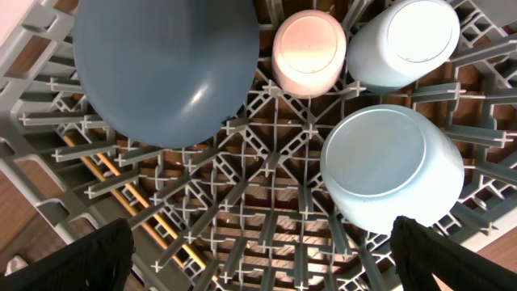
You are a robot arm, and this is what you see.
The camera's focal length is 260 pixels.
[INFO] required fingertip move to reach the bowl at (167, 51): Left: 7.5 cm, up: 5.1 cm, forward: 15.9 cm.
